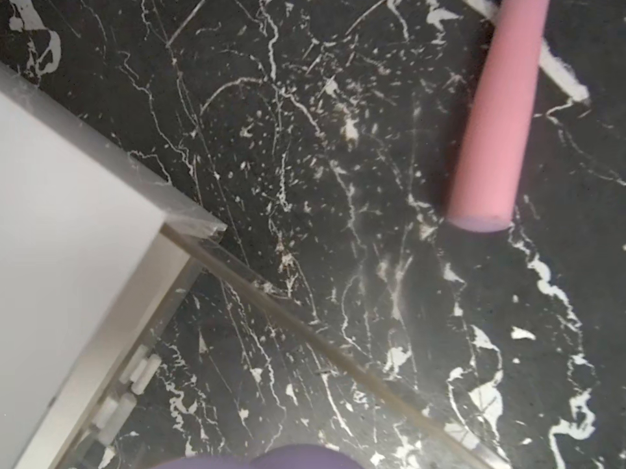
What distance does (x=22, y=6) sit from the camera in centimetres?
21.1

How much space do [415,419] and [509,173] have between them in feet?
0.39

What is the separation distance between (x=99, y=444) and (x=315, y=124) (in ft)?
0.66

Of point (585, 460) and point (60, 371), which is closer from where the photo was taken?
point (60, 371)

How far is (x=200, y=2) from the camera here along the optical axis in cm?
22.3

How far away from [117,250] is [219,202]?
0.466 ft

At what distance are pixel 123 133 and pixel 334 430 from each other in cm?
18.4

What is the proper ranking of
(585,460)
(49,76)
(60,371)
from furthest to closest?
(585,460) > (49,76) > (60,371)

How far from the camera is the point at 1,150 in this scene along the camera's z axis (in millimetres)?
81

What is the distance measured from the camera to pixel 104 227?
0.08 m

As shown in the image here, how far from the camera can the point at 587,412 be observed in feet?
0.81

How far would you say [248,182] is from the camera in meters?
0.23

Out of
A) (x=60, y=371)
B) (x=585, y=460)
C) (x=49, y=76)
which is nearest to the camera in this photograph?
(x=60, y=371)

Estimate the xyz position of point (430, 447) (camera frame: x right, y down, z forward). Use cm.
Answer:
(5.8, 10.4, 23.8)

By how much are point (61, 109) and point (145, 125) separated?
4.6cm

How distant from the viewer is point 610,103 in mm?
247

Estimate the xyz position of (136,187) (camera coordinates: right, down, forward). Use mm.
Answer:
(-39, -10, 90)

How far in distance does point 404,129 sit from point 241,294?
0.365 ft

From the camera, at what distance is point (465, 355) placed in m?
0.24

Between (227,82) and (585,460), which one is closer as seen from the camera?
(227,82)

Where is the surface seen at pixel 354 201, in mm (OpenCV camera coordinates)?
(18, -15, 233)

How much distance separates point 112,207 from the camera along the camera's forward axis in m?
0.08
